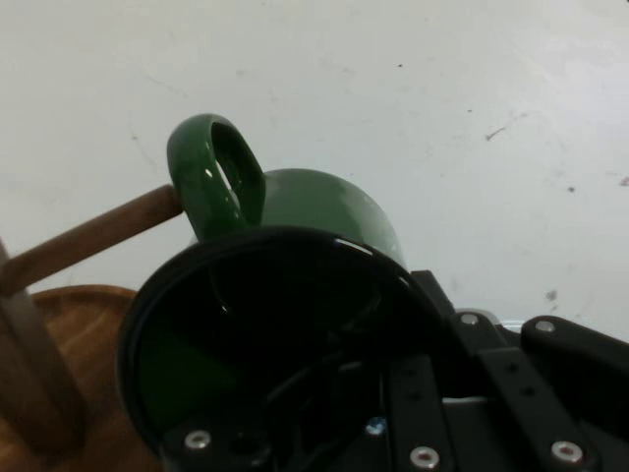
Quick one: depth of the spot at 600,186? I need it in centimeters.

~44.9 centimeters

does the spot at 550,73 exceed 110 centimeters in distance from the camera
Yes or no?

No

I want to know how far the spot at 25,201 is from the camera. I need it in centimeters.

~36.8 centimeters

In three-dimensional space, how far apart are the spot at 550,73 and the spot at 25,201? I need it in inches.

~17.1 inches

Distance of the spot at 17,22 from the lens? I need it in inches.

~18.4 inches

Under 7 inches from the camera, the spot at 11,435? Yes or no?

No

